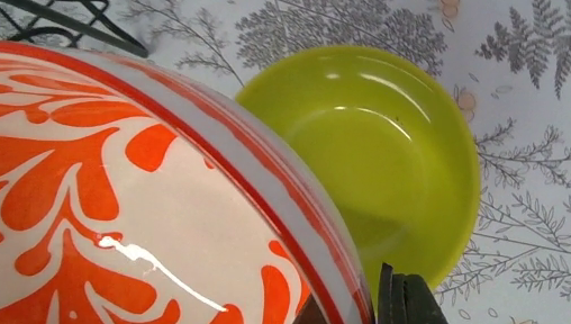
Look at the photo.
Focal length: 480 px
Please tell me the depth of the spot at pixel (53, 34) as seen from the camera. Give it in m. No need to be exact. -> 0.31
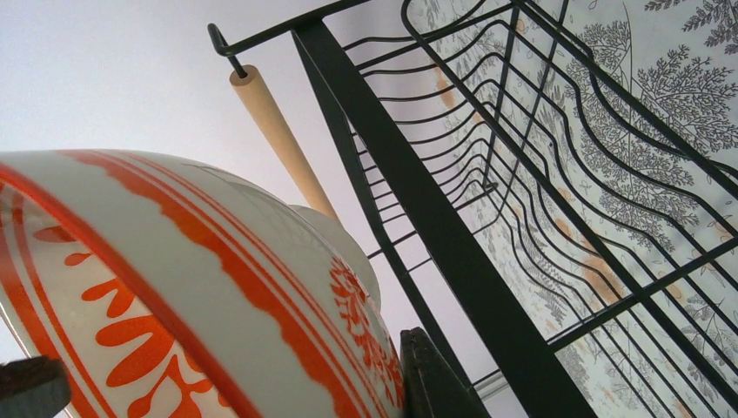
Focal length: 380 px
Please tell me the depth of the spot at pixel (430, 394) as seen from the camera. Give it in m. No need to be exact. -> 0.06
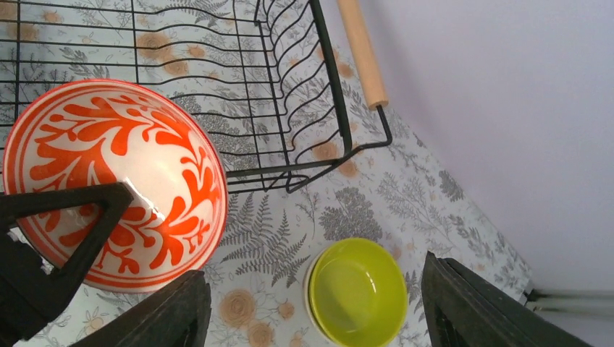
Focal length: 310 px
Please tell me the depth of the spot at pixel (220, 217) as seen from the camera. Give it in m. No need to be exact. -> 0.17
